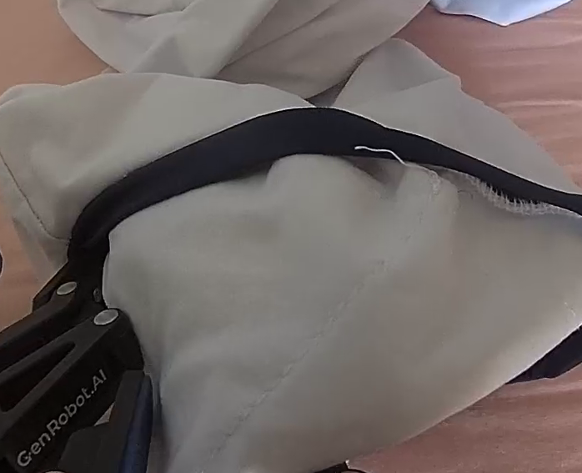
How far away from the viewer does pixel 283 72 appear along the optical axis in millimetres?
178

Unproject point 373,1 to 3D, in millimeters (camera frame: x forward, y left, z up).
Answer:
(167, -31, 82)

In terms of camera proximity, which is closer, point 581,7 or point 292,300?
point 292,300

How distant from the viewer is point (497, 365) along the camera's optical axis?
3.47 inches

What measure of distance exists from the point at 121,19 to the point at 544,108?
23.3 cm

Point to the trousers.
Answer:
(328, 299)

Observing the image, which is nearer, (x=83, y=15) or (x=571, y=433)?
(x=571, y=433)

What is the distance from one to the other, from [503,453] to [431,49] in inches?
7.27

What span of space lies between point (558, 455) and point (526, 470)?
12mm

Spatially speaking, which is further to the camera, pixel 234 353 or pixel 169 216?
pixel 169 216

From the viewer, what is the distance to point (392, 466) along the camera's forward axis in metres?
0.154

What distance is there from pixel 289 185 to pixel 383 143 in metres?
0.024

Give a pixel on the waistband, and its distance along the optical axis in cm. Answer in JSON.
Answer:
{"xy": [203, 173], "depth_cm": 12.5}

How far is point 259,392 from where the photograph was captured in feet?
0.289

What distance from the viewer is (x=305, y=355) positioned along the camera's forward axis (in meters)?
0.089

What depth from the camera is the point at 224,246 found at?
11.2 centimetres

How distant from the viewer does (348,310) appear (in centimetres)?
9.2

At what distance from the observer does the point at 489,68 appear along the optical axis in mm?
226

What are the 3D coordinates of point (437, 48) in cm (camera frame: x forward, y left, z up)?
(23.9, -7.6, 9.3)
